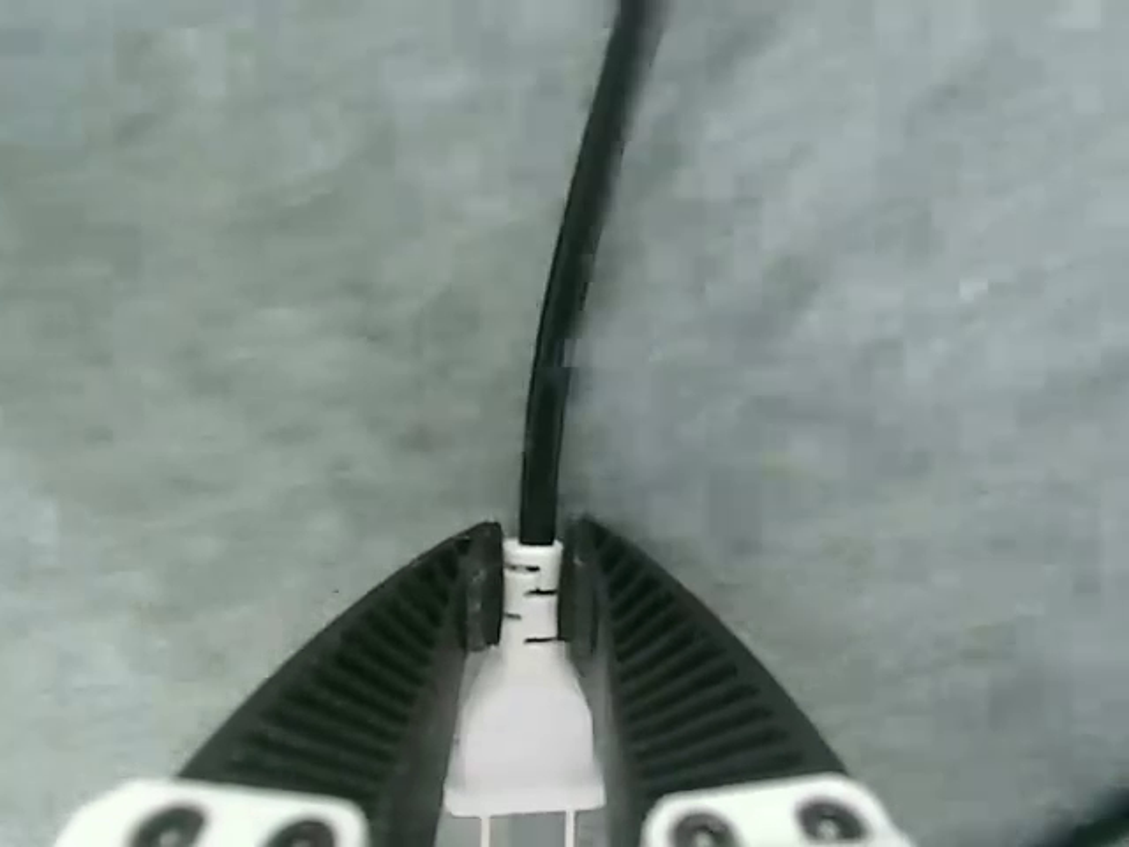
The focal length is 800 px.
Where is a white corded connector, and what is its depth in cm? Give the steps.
Location: (523, 757)
Endpoints: (524, 546), (524, 812)
Size in pixels = 812 - 546 = 266 px
Real size ≈ 3.9 cm
Depth = focal length · real size / size in pixels = 800 · 3.9 / 266 = 11.7 cm
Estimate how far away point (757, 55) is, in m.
0.095
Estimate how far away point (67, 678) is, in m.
0.157
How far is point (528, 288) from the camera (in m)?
0.112
